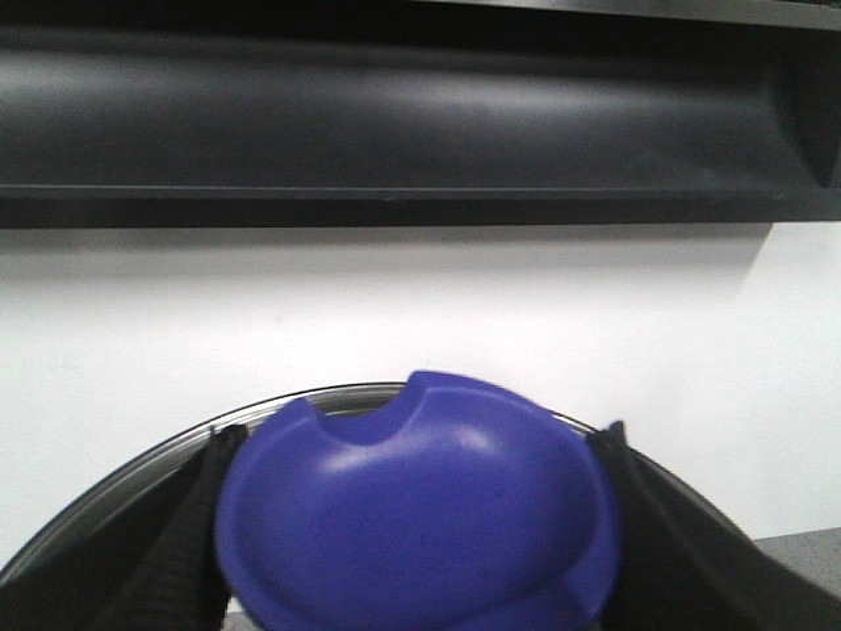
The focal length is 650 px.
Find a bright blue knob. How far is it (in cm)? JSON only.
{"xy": [451, 509], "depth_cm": 9.7}
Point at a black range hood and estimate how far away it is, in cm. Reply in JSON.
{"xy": [439, 112], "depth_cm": 38.9}
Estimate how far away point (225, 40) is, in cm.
36.2
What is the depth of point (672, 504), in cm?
8.3
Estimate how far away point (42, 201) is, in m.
0.316
